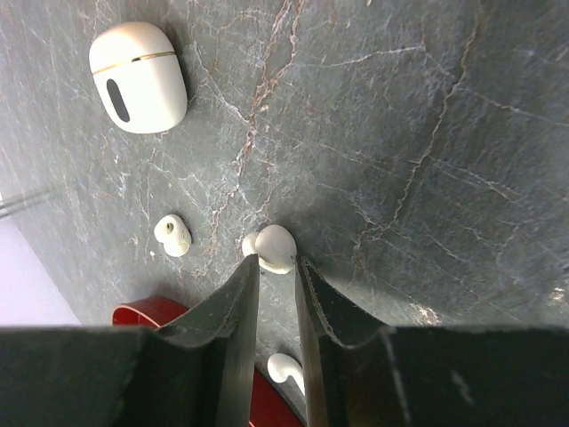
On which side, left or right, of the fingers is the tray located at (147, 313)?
left
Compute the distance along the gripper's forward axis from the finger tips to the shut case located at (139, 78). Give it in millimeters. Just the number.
49
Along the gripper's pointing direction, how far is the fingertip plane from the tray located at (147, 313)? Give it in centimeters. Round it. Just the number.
3
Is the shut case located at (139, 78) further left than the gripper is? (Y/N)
Y
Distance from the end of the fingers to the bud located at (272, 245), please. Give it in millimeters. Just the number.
8
